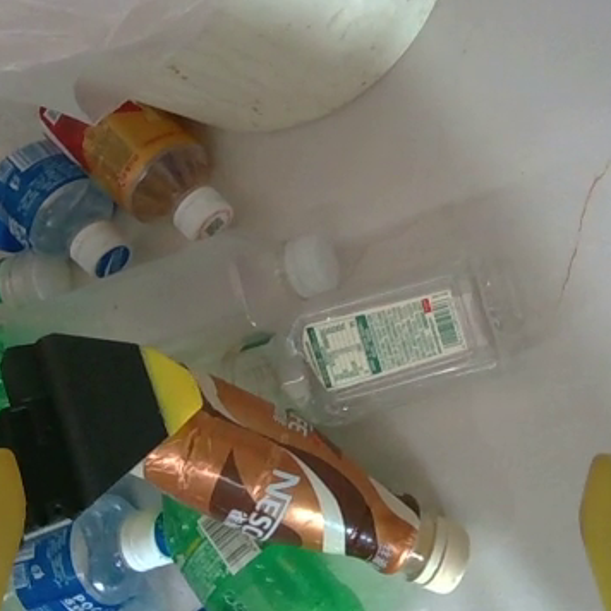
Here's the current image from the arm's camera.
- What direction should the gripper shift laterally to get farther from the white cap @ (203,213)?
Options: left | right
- right
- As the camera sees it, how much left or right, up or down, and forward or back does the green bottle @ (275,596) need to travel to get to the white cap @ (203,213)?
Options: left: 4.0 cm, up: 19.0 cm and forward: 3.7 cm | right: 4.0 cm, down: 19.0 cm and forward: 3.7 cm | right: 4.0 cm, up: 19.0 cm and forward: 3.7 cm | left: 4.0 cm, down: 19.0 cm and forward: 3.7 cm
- left: 4.0 cm, up: 19.0 cm and forward: 3.7 cm
